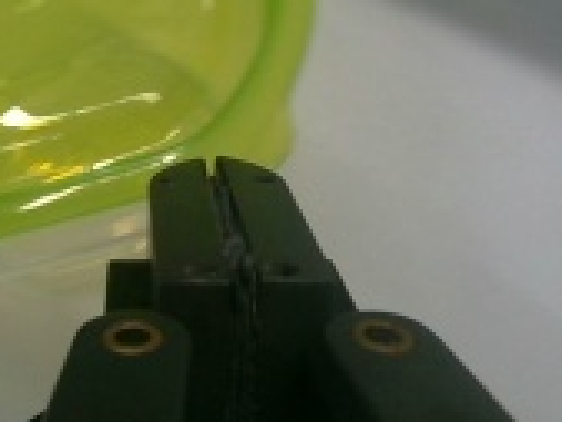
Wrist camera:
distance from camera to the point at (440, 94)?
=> The point at (440, 94) sits about 19.5 cm away.
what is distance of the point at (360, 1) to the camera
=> The camera is 20.9 cm from the point at (360, 1).
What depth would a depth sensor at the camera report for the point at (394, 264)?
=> Its depth is about 17.2 cm.
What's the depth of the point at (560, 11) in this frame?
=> Somewhere near 20.8 cm.
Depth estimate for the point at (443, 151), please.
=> It's about 18.7 cm away.
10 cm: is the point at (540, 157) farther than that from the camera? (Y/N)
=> Y
